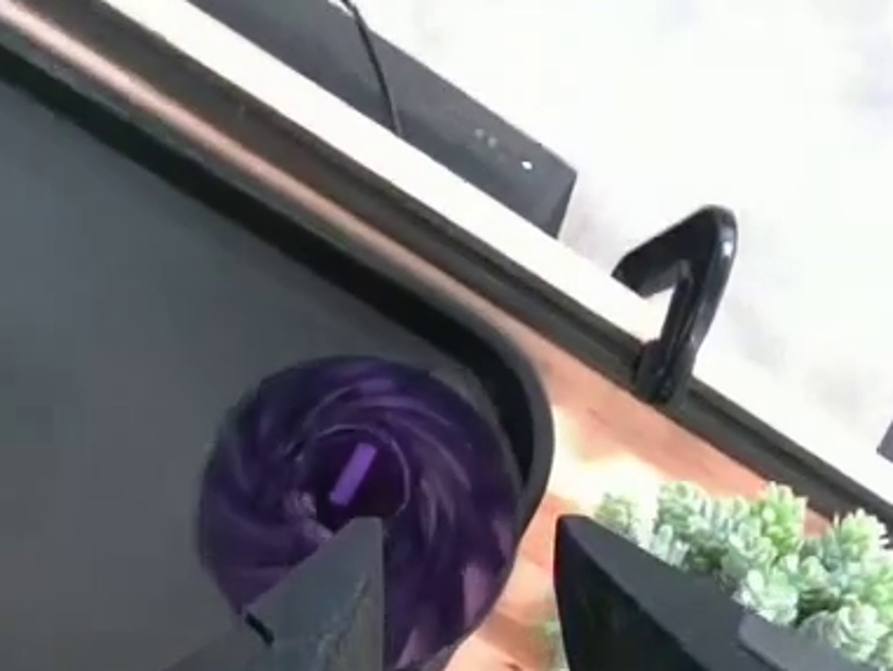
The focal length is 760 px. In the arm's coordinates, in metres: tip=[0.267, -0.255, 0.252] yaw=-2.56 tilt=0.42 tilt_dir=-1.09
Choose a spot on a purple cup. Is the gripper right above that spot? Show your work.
Purple cup: at (352, 439)
Spot straight below the gripper: (428, 504)
Error right in the picture ≈ -0.020 m
Error up in the picture ≈ 0.018 m
Picture right, in the arm's axes = (cos(yaw), sin(yaw)) = (cos(-2.56), sin(-2.56)) = (-0.836, -0.549)
Picture up, in the arm's axes = (-sin(yaw), cos(yaw)) = (0.549, -0.836)
Move = error right × picture right + error up × picture up = -0.020 × (-0.836, -0.549) + 0.018 × (0.549, -0.836) = (0.027, -0.004) m
Goal = tip + move = (0.267, -0.255) + (0.027, -0.004) = (0.294, -0.259) m
Distance to move = √(0.027² + (-0.004)²) = 0.027 m
Lined up (within 0.02 m)? 0.027 ≥ 0.02, so no
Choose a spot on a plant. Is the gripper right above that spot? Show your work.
Plant: at (826, 583)
Spot straight below the gripper: (428, 504)
Error right in the picture ≈ 0.143 m
Error up in the picture ≈ -0.030 m
Picture right, in the arm's axes = (cos(yaw), sin(yaw)) = (cos(-2.56), sin(-2.56)) = (-0.836, -0.549)
Picture up, in the arm's axes = (-sin(yaw), cos(yaw)) = (0.549, -0.836)
Move = error right × picture right + error up × picture up = 0.143 × (-0.836, -0.549) + (-0.030) × (0.549, -0.836) = (-0.136, -0.053) m
Goal = tip + move = (0.267, -0.255) + (-0.136, -0.053) = (0.131, -0.308) m
Distance to move = √((-0.136)² + (-0.053)²) = 0.146 m
Lined up (within 0.02 m)? 0.146 ≥ 0.02, so no
